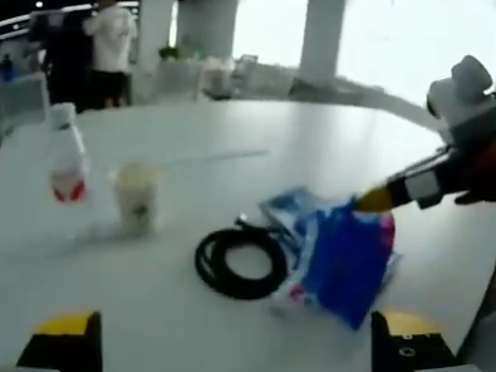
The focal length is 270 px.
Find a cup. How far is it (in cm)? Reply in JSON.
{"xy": [138, 177], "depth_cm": 33.8}
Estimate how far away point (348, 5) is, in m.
2.08
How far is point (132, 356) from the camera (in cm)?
19.5
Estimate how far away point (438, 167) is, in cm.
17.8
